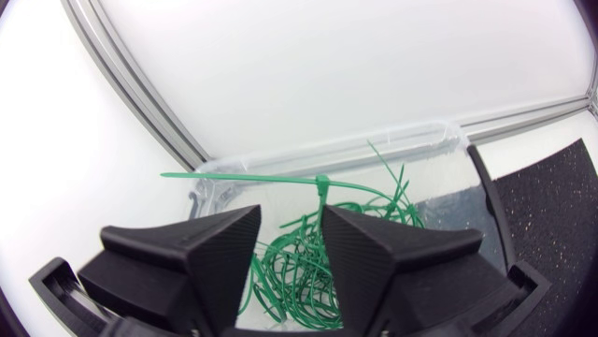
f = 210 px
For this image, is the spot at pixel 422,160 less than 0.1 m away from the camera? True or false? False.
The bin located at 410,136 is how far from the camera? 33.1 cm.
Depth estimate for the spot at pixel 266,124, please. 33.9 cm.
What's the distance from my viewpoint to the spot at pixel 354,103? 29.9 cm.
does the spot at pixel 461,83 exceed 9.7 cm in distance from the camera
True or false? True.
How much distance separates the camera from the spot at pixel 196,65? 26.0 cm.
